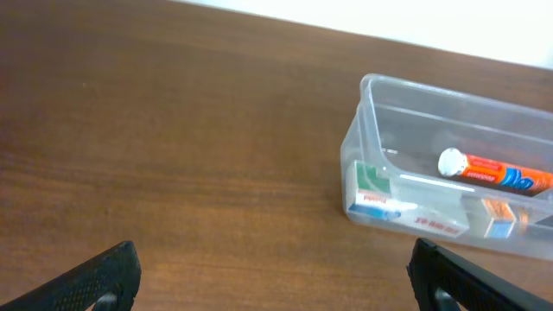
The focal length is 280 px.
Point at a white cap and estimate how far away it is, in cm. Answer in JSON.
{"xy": [452, 162], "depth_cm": 33.9}
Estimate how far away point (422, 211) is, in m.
0.267
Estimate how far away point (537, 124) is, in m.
0.307
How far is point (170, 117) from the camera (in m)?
0.340
